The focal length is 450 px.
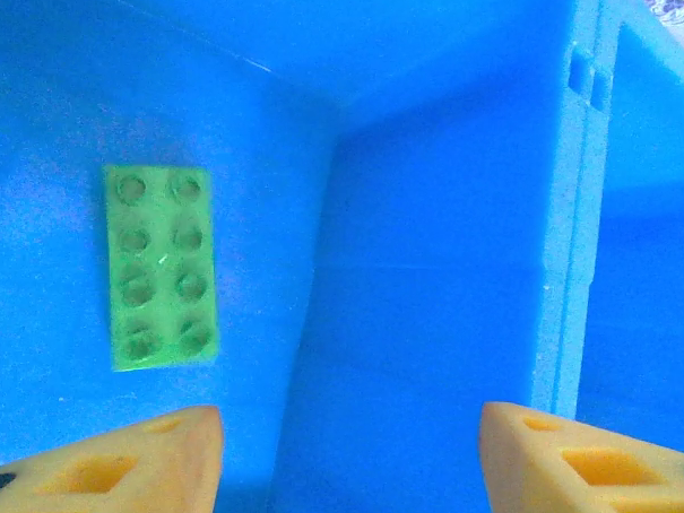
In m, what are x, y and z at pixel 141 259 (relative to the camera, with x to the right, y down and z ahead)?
(-0.062, 0.001, 0.138)

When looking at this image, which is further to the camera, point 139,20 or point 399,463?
point 139,20

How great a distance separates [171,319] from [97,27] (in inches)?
3.93

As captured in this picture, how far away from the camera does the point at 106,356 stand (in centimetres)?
14.8

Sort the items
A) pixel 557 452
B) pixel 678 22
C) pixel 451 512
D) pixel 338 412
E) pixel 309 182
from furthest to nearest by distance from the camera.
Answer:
pixel 678 22
pixel 309 182
pixel 338 412
pixel 451 512
pixel 557 452

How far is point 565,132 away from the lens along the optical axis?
109 millimetres

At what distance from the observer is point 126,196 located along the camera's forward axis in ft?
0.443

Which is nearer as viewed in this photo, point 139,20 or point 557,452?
point 557,452

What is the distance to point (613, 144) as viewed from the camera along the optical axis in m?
0.180

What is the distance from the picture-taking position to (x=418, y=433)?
0.421 ft

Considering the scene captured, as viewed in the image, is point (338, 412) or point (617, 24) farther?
point (338, 412)

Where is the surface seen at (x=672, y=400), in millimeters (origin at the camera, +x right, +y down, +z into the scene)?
(146, 64, 193)

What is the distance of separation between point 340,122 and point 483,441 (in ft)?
0.459

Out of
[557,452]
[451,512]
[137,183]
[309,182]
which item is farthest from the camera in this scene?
[309,182]

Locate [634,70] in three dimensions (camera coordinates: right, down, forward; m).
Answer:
(0.093, -0.059, 0.139)

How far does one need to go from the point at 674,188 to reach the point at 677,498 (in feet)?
0.636

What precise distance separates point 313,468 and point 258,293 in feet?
0.226

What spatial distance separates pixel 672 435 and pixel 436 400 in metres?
0.140

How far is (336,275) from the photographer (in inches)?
6.91

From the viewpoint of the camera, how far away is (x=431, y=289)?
0.439 feet

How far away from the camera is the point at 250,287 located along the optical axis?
0.573 feet

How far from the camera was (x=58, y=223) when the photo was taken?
0.463 feet

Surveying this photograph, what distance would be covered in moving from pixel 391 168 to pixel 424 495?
10.6 cm
